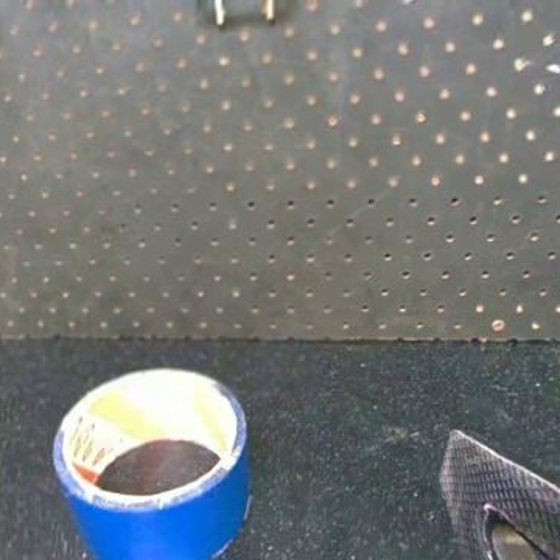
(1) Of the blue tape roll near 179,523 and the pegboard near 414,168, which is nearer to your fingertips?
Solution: the blue tape roll
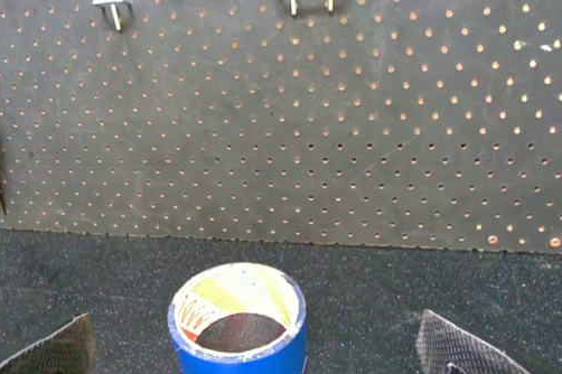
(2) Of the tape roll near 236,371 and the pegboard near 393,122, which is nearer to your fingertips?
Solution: the tape roll
